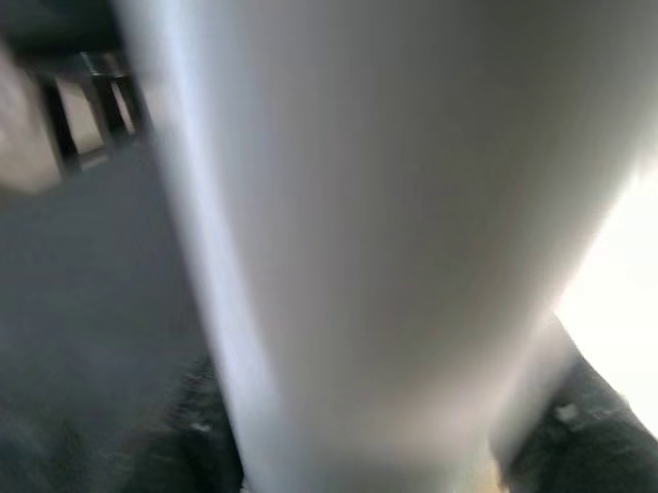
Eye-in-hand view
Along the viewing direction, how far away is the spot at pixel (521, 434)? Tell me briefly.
That's 6.9 cm.
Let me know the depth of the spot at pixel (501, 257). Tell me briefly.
About 5.5 cm.
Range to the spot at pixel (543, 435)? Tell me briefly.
It's 6.6 cm away.
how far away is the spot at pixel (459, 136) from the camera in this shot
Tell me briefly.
4.7 cm.
